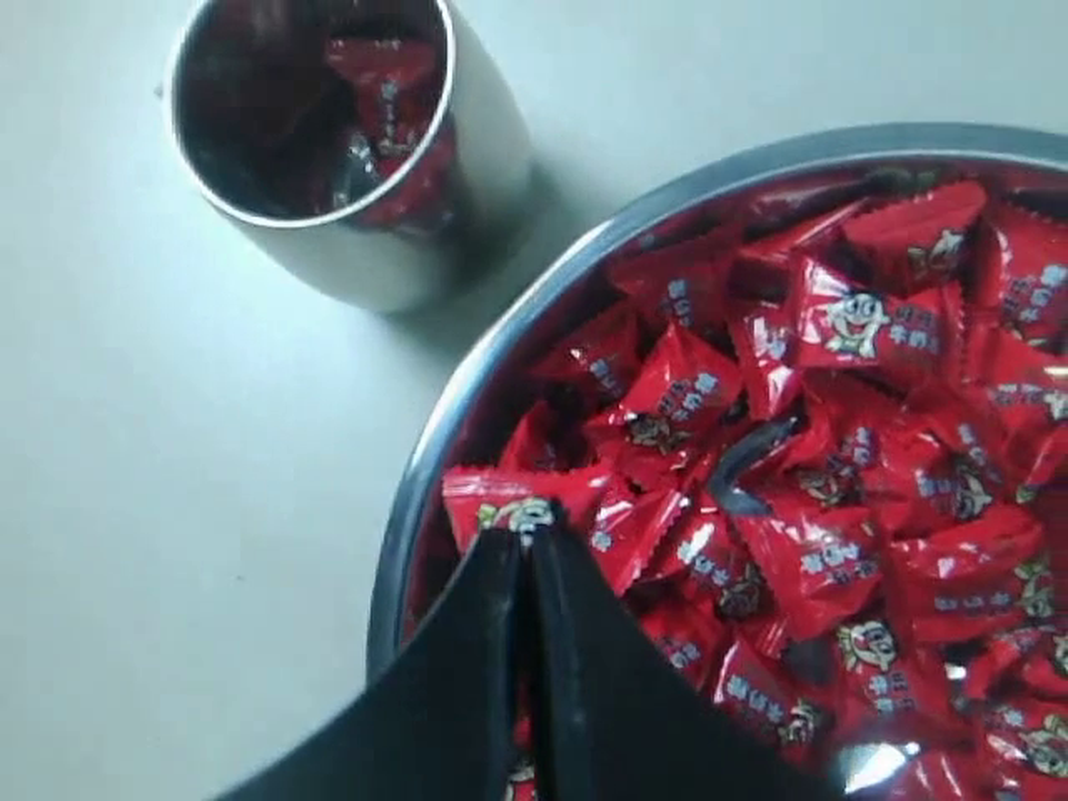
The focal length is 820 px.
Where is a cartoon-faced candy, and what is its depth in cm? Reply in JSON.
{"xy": [858, 316], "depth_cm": 18.4}
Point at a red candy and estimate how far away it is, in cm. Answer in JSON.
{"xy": [913, 241], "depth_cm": 18.3}
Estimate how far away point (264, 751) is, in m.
0.227
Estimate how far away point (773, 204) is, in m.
0.194
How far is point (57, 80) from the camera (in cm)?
28.8
